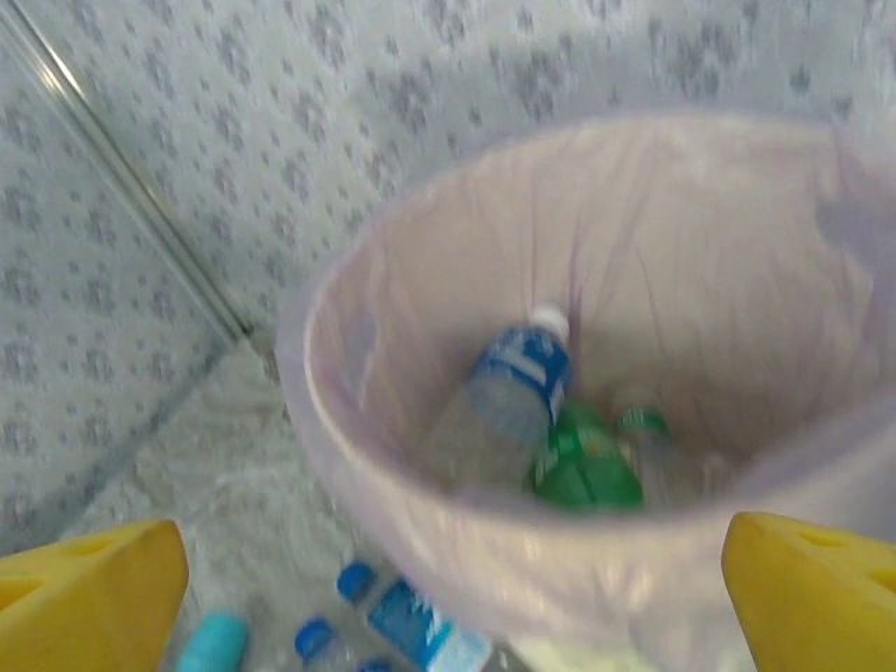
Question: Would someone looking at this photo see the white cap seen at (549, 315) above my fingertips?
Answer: yes

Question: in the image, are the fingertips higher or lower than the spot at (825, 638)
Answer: higher

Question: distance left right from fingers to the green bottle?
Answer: right: 0.078 m

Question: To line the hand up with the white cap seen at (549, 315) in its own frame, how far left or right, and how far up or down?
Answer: right: 0.073 m; down: 0.085 m

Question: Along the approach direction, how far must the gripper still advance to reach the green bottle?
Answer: about 0.186 m

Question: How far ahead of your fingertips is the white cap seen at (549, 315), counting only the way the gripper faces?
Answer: about 0.300 m

